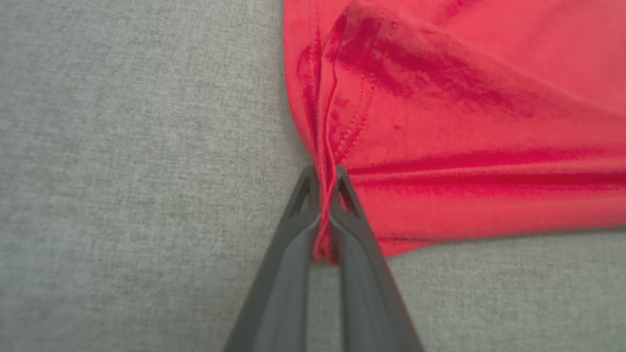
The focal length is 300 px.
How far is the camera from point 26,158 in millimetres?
90

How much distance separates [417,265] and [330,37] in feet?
0.335

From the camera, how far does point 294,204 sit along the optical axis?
87 millimetres

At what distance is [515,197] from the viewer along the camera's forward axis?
127mm

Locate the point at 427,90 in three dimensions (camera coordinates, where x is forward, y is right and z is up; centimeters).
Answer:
(13.2, 5.3, 4.0)

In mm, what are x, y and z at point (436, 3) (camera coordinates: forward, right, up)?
(155, 70, 97)

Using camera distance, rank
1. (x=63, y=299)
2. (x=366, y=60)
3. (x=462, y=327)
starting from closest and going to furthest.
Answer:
1. (x=63, y=299)
2. (x=462, y=327)
3. (x=366, y=60)

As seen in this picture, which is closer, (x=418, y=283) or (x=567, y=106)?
(x=418, y=283)

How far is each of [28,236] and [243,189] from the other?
64 mm

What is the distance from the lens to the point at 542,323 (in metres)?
0.111

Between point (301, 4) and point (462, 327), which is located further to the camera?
point (301, 4)

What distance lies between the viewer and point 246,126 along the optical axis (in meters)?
0.109

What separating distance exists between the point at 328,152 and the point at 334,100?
0.091 feet

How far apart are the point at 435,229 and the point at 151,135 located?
0.109 metres

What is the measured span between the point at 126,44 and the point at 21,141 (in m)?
0.050

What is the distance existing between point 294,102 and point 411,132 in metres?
0.052

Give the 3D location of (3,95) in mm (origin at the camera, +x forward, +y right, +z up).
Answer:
(95, -106, 27)

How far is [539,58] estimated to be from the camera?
16.3 centimetres

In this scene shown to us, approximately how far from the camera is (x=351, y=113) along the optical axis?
0.397 feet

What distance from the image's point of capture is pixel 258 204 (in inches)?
3.96

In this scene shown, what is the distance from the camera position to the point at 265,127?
0.361 ft

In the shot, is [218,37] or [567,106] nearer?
[218,37]

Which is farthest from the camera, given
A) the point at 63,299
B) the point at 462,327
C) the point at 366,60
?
the point at 366,60
